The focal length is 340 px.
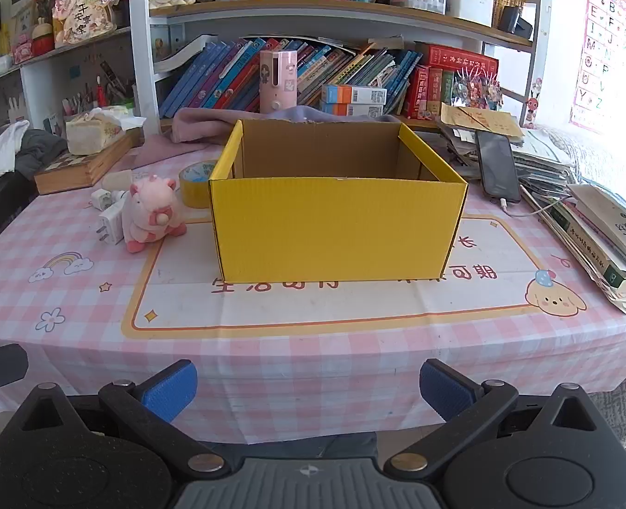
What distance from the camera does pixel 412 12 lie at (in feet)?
2.010

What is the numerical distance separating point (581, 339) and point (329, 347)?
0.315 m

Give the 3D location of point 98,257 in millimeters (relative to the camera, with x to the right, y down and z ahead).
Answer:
(-281, 0, 392)

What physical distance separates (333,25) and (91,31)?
626mm

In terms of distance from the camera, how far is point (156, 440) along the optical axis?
0.191ft

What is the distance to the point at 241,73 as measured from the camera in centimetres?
75.3

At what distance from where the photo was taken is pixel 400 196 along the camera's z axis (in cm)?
31.4

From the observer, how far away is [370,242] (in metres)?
0.345

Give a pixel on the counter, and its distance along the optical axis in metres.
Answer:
(318, 351), 0.297 metres

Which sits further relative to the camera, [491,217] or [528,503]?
[491,217]

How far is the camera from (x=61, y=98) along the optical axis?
822 millimetres

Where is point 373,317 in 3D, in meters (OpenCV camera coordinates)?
(0.060, 0.061, 0.332)

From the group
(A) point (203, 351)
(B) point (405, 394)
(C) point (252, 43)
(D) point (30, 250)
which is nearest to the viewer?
(A) point (203, 351)

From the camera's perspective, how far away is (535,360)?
32.7 centimetres

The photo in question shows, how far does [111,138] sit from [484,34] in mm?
909

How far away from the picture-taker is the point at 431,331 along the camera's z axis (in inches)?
12.56

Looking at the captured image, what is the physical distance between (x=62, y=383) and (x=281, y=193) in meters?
0.336

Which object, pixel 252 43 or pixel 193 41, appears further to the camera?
pixel 252 43
